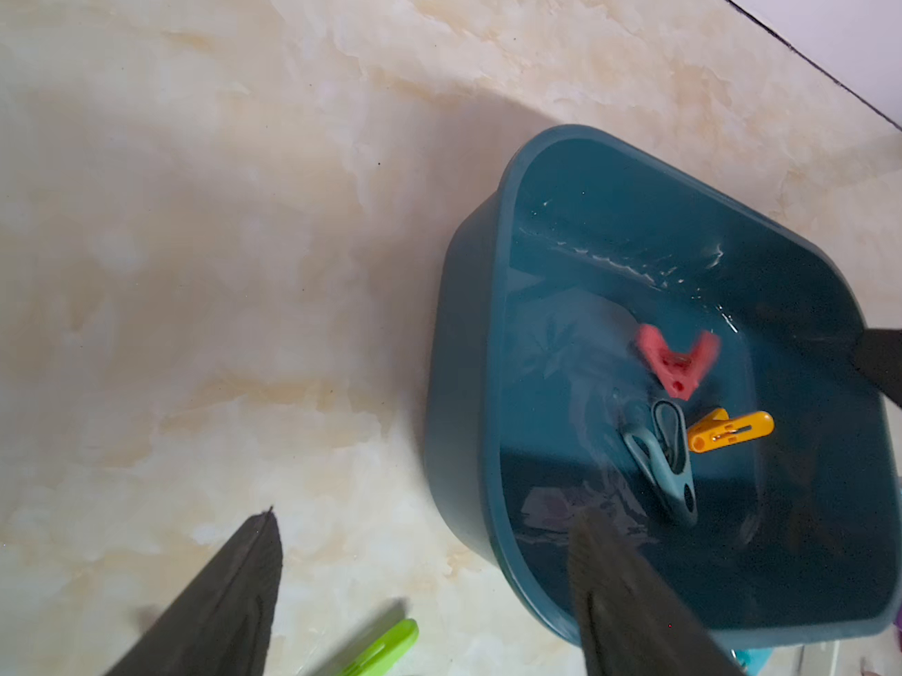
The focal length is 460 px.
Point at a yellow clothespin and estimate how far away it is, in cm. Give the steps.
Position in the image: (714, 432)
Edge pixels: (687, 436), (769, 414)
Apparent size = √((769 − 687)² + (436 − 414)²) = 85 px
Actual size ≈ 4.7 cm
Depth = focal length × actual size / apparent size = 460 × 4.7 / 85 = 25.4 cm
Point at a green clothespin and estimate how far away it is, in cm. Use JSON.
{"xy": [379, 656], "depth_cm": 15.5}
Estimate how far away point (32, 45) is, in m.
0.157
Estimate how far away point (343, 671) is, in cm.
15.5
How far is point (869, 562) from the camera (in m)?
0.216
